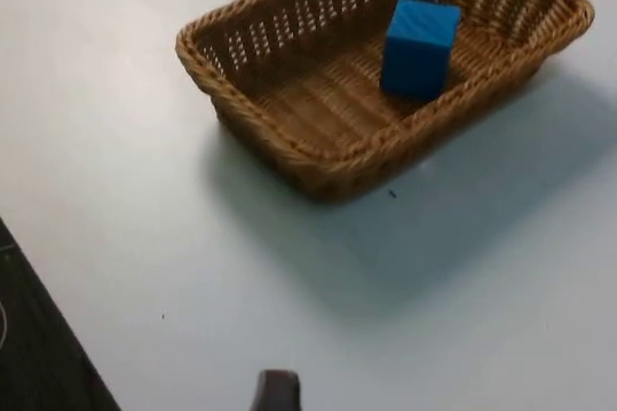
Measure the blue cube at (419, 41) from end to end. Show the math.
Physical span ≈ 7.5 cm
Edge pixels: (407, 96), (428, 2)
Span in the image = √((428 - 407)² + (96 - 2)²) = 96 px
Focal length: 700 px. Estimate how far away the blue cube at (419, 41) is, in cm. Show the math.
Depth = focal length · physical span / span in the image = 700 · 7.5 / 96 = 54.7 cm
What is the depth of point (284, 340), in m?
0.45
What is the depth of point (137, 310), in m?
0.46
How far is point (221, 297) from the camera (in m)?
0.47
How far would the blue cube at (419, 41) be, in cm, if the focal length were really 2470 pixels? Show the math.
Depth = focal length · physical span / span in the image = 2470 · 7.5 / 96 = 193.0 cm
